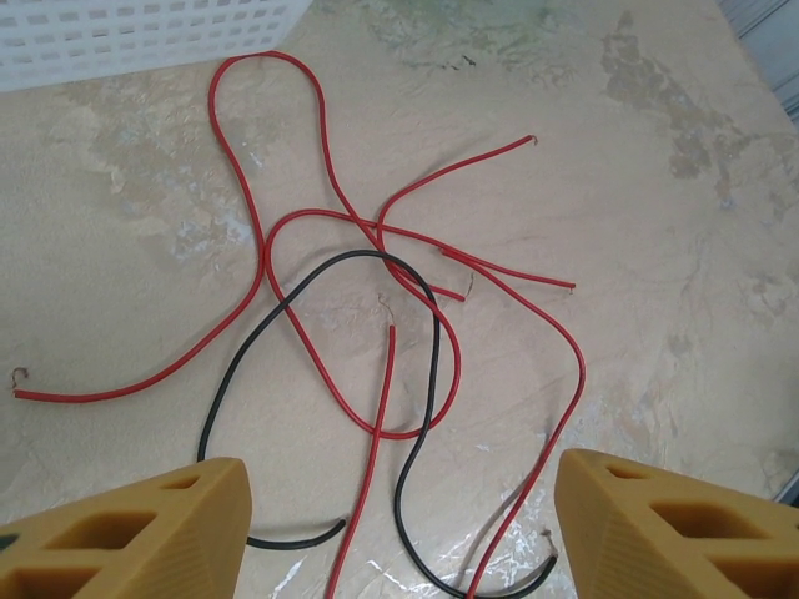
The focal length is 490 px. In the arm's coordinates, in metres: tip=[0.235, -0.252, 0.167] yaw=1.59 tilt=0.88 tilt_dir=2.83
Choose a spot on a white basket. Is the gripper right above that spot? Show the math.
White basket: pixel (54, 40)
Going straight down, the gripper lands at: (276, 476)
Offset right in the picture ≈ -0.116 m
Offset up in the picture ≈ 0.166 m
Picture right, in the arm's axes = (cos(yaw), sin(yaw)) = (cos(1.59), sin(1.59)) = (-0.019, 1.000)
Picture up, in the arm's axes = (-sin(yaw), cos(yaw)) = (-1.000, -0.019)
Move = offset right × picture right + offset up × picture up = -0.116 × (-0.019, 1.000) + 0.166 × (-1.000, -0.019) = (-0.164, -0.119) m
Goal = tip + move = (0.235, -0.252) + (-0.164, -0.119) = (0.071, -0.371) m
Distance to move = √((-0.164)² + (-0.119)²) = 0.203 m
Lined up (within 0.02 m)? 0.203 ≥ 0.02, so no
